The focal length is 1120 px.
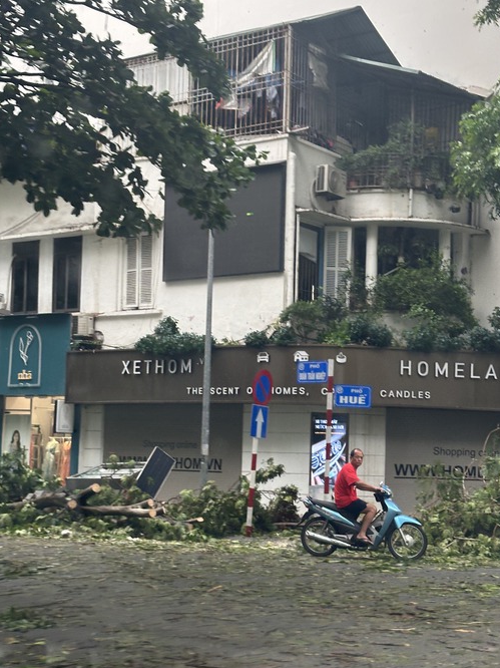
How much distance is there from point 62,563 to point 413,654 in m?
7.44

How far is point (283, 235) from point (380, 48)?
6292 millimetres

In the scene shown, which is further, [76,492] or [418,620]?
[76,492]

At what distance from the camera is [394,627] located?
30.8 feet

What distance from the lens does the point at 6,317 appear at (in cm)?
3214

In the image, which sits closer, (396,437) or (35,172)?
(35,172)

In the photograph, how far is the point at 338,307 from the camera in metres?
27.4

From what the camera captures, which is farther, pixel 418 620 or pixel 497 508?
pixel 497 508

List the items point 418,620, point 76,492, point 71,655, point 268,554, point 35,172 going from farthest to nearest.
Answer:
point 76,492
point 268,554
point 35,172
point 418,620
point 71,655

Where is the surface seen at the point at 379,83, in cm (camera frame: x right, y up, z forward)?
(341, 660, 2979)

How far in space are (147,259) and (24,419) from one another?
20.9ft

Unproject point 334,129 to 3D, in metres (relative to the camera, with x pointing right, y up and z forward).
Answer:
(2.22, 5.38, 29.73)

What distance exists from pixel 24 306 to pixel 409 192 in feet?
38.4

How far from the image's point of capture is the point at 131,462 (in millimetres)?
23269

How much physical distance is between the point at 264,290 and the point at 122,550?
11.8 meters

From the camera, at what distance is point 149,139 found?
1221 cm

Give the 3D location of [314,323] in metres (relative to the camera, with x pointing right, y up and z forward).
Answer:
(1.56, 0.26, 27.37)

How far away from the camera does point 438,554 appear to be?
17.2 metres

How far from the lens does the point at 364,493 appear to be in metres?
26.0

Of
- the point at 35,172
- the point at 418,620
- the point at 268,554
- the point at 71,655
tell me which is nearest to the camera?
the point at 71,655

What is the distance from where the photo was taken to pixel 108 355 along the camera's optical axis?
2986 centimetres

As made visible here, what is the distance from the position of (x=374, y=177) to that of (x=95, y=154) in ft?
55.4

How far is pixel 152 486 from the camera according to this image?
21420 mm
